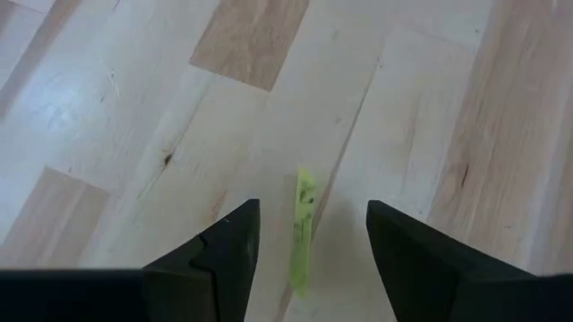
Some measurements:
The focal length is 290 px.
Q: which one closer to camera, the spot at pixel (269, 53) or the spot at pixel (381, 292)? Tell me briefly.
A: The spot at pixel (381, 292), I think.
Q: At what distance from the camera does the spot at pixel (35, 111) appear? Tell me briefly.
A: Somewhere near 0.149m.
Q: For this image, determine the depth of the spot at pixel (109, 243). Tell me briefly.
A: I'd estimate 0.133m.
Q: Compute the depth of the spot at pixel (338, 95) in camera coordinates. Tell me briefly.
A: The camera is 0.141m from the spot at pixel (338, 95).
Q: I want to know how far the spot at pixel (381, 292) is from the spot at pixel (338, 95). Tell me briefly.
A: About 0.091m apart.
